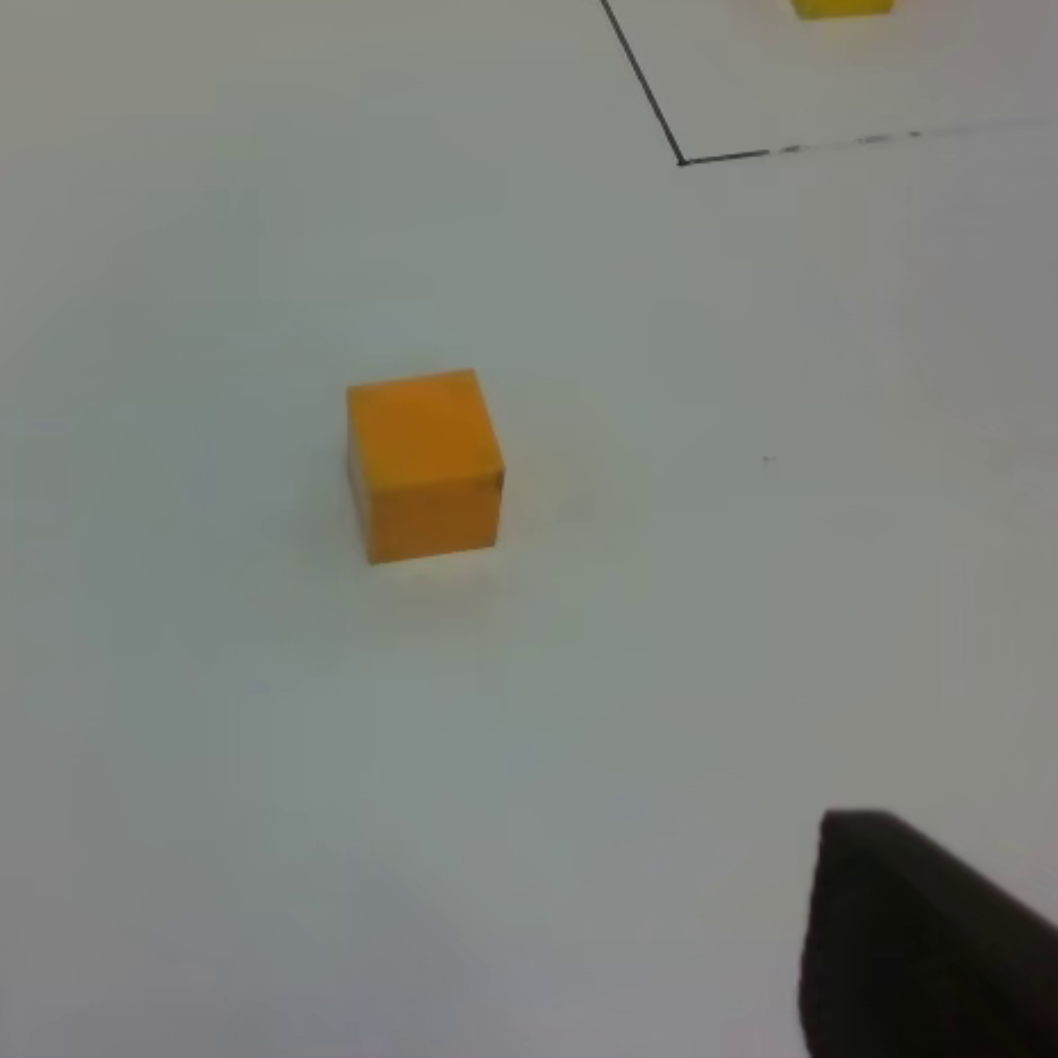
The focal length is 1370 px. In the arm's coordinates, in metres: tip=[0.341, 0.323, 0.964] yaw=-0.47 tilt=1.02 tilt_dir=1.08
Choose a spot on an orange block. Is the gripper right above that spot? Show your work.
Orange block: pixel (430, 468)
Going straight down, the gripper lands: below the picture
Gap right in the picture ≈ 0.021 m
Gap up in the picture ≈ 0.197 m
Picture right, in the arm's axes = (cos(yaw), sin(yaw)) = (cos(-0.47), sin(-0.47)) = (0.892, -0.453)
Picture up, in the arm's axes = (-sin(yaw), cos(yaw)) = (0.453, 0.892)
Move = gap right × picture right + gap up × picture up = 0.021 × (0.892, -0.453) + 0.197 × (0.453, 0.892) = (0.108, 0.166) m
Goal = tip + move = (0.341, 0.323) + (0.108, 0.166) = (0.449, 0.489) m
Length of the move = √(0.108² + 0.166²) = 0.198 m
Lined up (within 0.02 m)? 0.198 ≥ 0.02, so no
